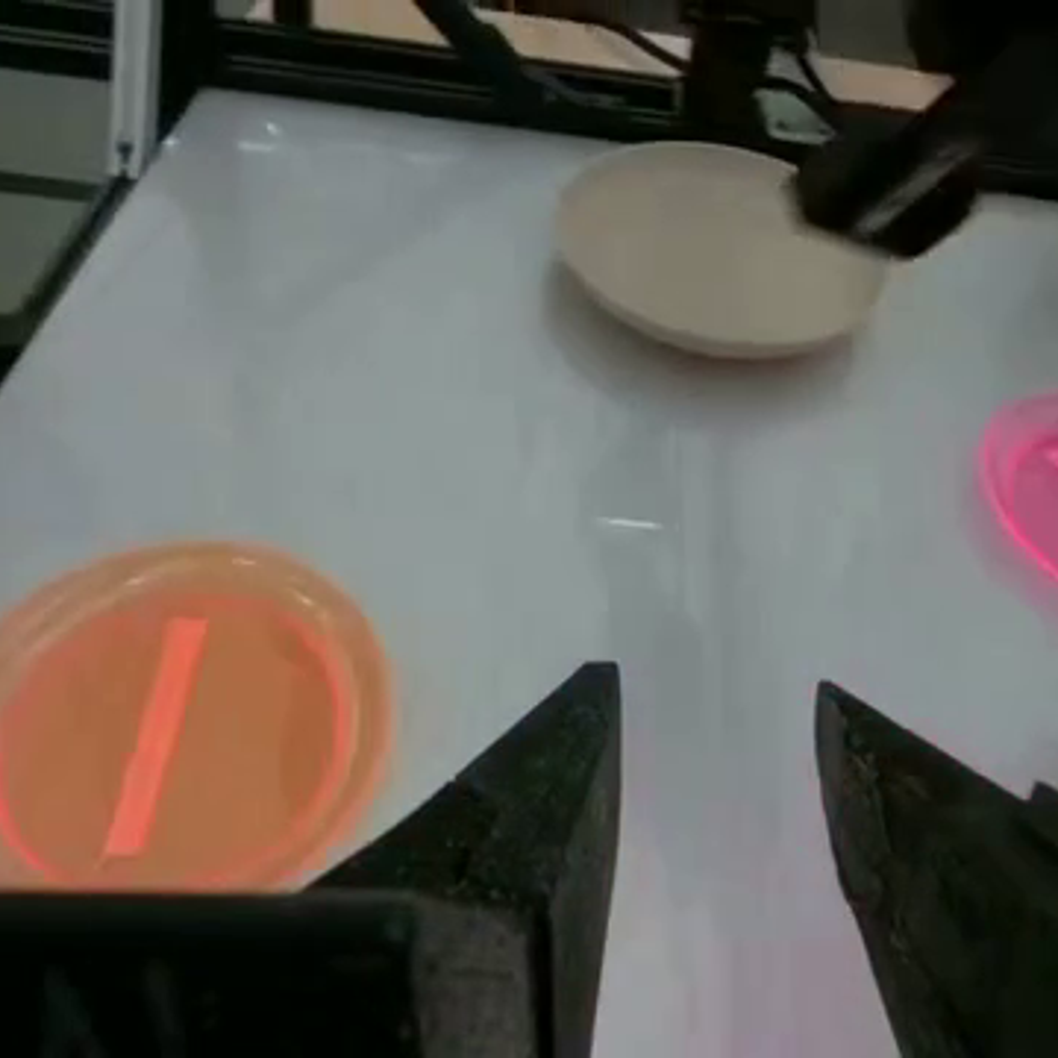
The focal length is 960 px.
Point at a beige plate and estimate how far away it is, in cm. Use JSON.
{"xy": [689, 248], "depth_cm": 59.5}
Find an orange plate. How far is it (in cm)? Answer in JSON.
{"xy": [160, 724], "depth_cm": 34.9}
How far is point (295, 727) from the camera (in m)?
0.356
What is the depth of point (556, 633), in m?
0.401
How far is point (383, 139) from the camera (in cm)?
63.7
